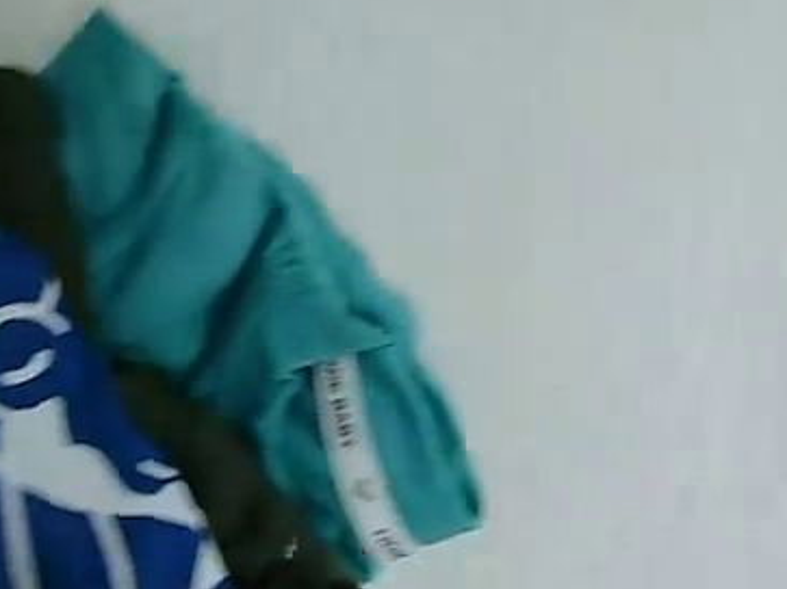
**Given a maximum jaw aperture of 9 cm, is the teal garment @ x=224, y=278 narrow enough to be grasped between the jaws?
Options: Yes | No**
Yes

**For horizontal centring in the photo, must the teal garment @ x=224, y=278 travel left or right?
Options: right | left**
right

